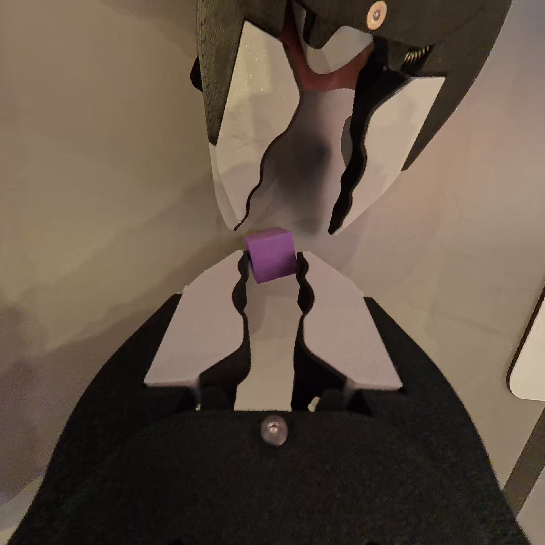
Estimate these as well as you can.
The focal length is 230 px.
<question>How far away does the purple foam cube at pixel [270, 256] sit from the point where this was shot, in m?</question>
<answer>0.126 m.</answer>
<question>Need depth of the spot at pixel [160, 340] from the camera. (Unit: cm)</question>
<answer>7.3 cm.</answer>
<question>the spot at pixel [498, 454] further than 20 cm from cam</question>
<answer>Yes.</answer>
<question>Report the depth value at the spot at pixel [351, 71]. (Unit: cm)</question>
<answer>11.4 cm.</answer>
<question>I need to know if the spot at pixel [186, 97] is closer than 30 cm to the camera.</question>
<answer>Yes.</answer>
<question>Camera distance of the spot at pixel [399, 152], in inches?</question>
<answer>4.4 in.</answer>
